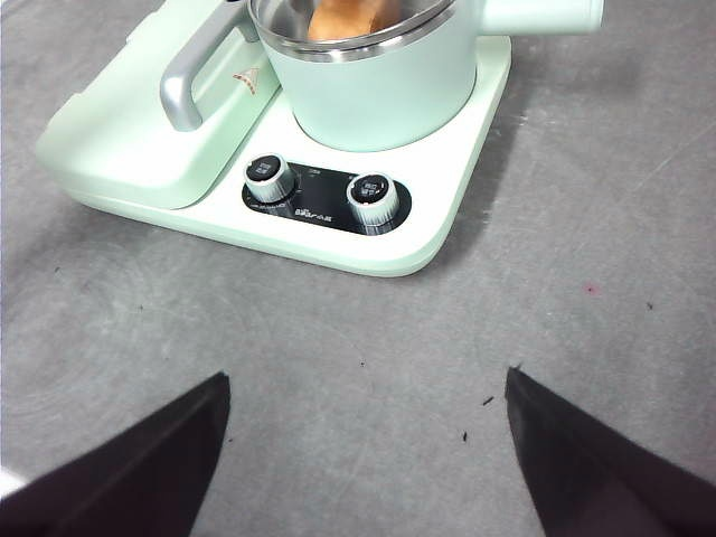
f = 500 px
> For the lid at 110,144, what's the left/right correction for the gripper (cm)? Tell me briefly.
Around 20.3 cm to the left.
